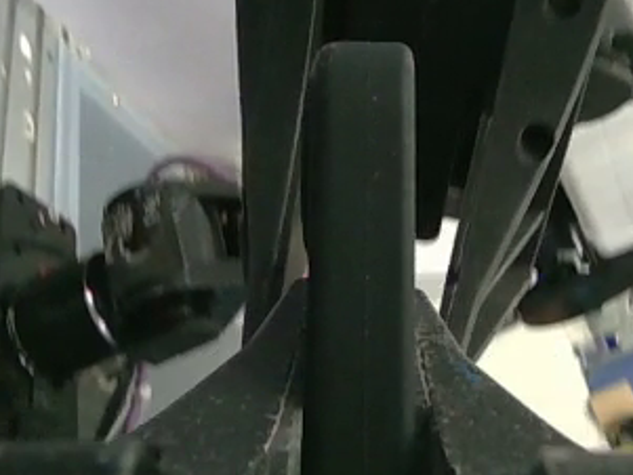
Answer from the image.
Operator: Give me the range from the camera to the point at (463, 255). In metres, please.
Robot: 0.192 m
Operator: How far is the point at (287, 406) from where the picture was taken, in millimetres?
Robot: 90 mm
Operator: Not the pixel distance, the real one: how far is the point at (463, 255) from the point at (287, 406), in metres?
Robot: 0.109 m
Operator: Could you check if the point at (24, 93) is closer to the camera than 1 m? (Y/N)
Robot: Y
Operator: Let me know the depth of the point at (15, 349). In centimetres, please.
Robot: 47.0 cm
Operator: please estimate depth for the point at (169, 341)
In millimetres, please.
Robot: 437 mm
